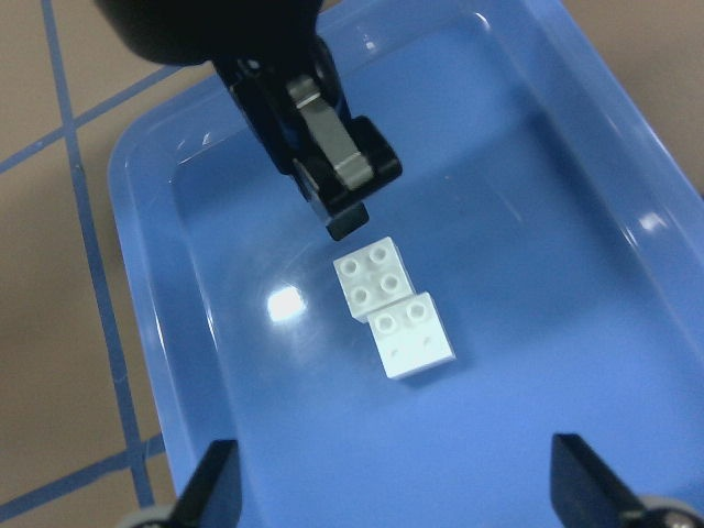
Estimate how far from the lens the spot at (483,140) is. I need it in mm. 276mm
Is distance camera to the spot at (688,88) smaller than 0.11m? no
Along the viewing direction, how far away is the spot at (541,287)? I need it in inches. 9.7in
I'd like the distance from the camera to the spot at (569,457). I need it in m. 0.132m
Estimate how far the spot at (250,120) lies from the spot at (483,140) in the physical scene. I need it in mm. 158mm
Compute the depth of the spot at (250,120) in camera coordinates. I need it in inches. 6.1in
